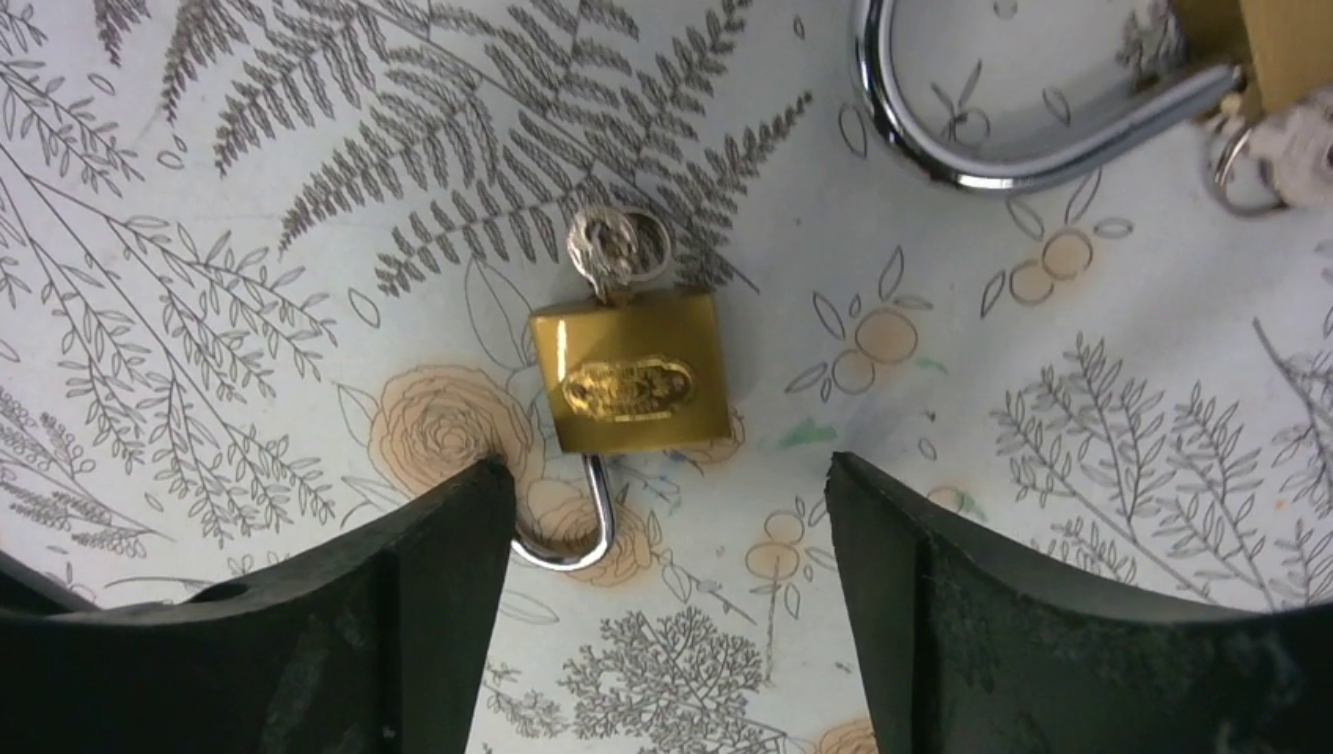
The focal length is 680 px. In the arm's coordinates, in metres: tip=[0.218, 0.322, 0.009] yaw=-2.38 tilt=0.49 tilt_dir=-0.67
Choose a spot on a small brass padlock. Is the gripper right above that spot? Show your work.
Small brass padlock: at (629, 377)
Where the gripper would land: (671, 456)
Gap right in the image ~ -0.006 m
Gap up in the image ~ 0.024 m
Image right, in the arm's axes = (cos(yaw), sin(yaw)) = (cos(-2.38), sin(-2.38)) = (-0.724, -0.690)
Image up, in the arm's axes = (-sin(yaw), cos(yaw)) = (0.690, -0.724)
Move = gap right * image right + gap up * image up = -0.006 * (-0.724, -0.690) + 0.024 * (0.690, -0.724) = (0.021, -0.013) m
Target = tip + move = (0.218, 0.322) + (0.021, -0.013) = (0.239, 0.309) m
Distance to move = sqrt(0.021**2 + (-0.013)**2) = 0.025 m
Lined up (within 0.02 m)? 0.025 >= 0.02, so no
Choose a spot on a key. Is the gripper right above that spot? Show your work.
Key: at (616, 250)
Where the gripper would land: (671, 456)
Gap right in the image ~ -0.010 m
Gap up in the image ~ 0.046 m
Image right, in the arm's axes = (cos(yaw), sin(yaw)) = (cos(-2.38), sin(-2.38)) = (-0.724, -0.690)
Image up, in the arm's axes = (-sin(yaw), cos(yaw)) = (0.690, -0.724)
Move = gap right * image right + gap up * image up = -0.010 * (-0.724, -0.690) + 0.046 * (0.690, -0.724) = (0.039, -0.026) m
Target = tip + move = (0.218, 0.322) + (0.039, -0.026) = (0.257, 0.296) m
Distance to move = sqrt(0.039**2 + (-0.026)**2) = 0.047 m
Lined up (within 0.02 m)? 0.047 >= 0.02, so no
